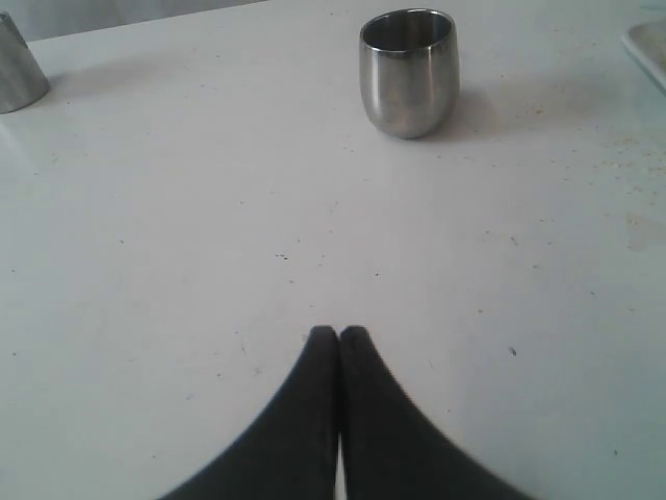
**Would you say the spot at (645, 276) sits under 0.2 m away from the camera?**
No.

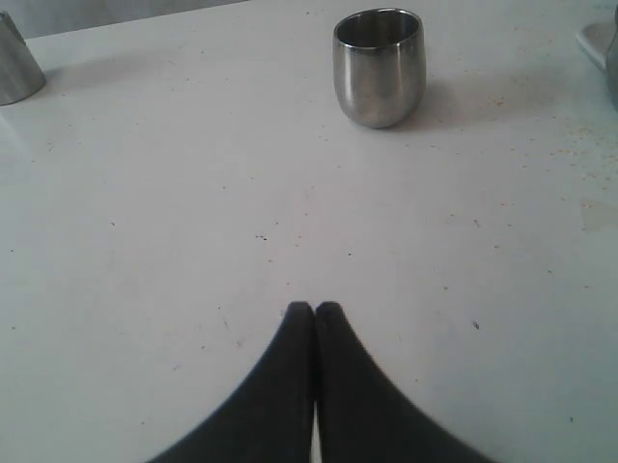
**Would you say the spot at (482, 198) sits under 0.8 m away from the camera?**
Yes.

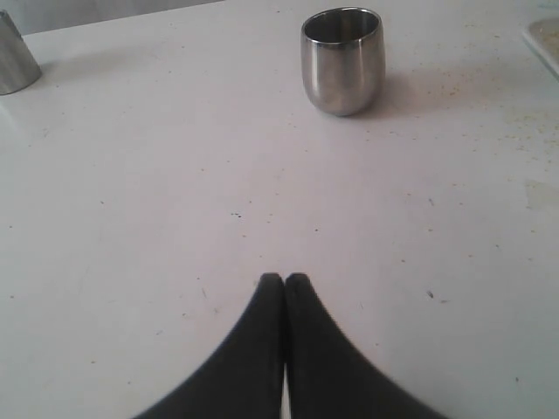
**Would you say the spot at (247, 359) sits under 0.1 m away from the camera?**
Yes.

